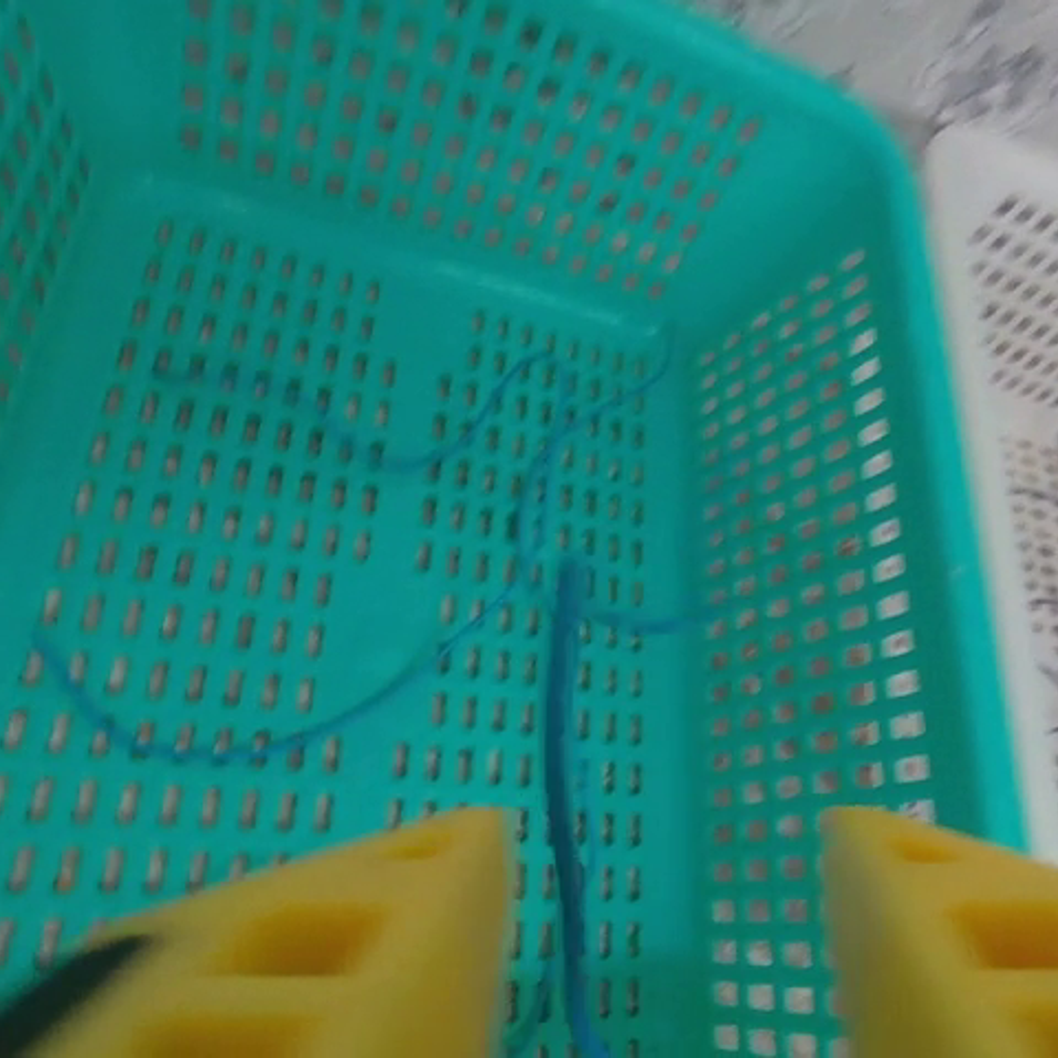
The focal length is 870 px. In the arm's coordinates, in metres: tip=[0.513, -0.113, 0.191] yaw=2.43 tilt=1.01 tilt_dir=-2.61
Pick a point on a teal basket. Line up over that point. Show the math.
Teal basket: pixel (274, 252)
Going straight down, the gripper lands at: (383, 928)
Error right in the image ~ -0.066 m
Error up in the image ~ 0.196 m
Image right, in the arm's axes = (cos(yaw), sin(yaw)) = (cos(2.43), sin(2.43)) = (-0.757, 0.653)
Image up, in the arm's axes = (-sin(yaw), cos(yaw)) = (-0.653, -0.757)
Move = error right * image right + error up * image up = -0.066 * (-0.757, 0.653) + 0.196 * (-0.653, -0.757) = (-0.078, -0.191) m
New position = tip + move = (0.513, -0.113) + (-0.078, -0.191) = (0.435, -0.304) m
Distance to move = sqrt((-0.078)**2 + (-0.191)**2) = 0.206 m
Lined up before moving (within 0.02 m)? 0.206 >= 0.02, so no
